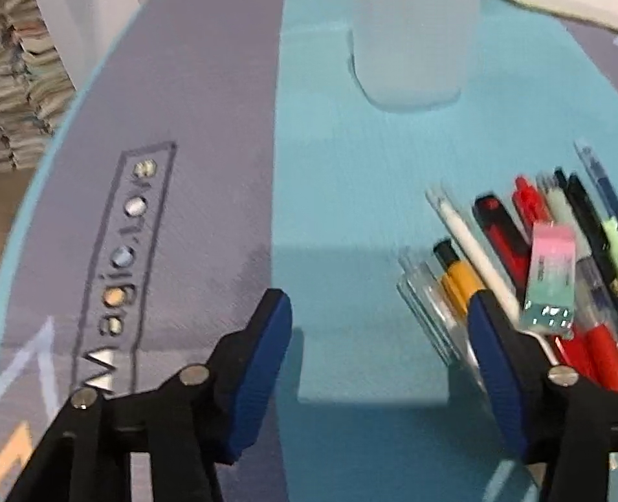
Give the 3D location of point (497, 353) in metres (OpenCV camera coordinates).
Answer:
(0.045, 0.027, 0.088)

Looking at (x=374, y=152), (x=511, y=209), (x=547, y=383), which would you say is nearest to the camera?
(x=547, y=383)

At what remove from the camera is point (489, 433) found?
12.9cm

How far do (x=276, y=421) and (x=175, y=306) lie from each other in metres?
0.069

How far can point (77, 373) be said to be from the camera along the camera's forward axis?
16.1 cm

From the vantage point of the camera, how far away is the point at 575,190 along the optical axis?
16.4 cm

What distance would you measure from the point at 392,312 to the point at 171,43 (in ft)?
0.955

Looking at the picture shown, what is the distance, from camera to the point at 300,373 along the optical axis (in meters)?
0.153

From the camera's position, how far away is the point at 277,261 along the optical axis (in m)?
0.181

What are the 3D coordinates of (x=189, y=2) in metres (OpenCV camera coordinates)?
(-0.138, -0.248, 0.343)

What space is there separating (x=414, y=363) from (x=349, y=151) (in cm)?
11.7

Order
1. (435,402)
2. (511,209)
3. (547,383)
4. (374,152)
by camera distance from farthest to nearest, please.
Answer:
(374,152)
(511,209)
(435,402)
(547,383)

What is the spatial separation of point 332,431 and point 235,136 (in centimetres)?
16.8

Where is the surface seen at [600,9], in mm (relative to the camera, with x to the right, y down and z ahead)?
(269, -226, 247)

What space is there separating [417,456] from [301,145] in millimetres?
166

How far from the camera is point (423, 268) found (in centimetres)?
16.9

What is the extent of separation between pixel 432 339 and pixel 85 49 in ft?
2.650

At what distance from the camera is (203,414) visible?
7.9 cm

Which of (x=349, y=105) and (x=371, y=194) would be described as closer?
(x=371, y=194)

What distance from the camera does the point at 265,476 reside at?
13.4cm

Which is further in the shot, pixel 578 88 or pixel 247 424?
pixel 578 88

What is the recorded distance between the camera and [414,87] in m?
0.205

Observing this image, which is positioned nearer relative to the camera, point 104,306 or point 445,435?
point 445,435
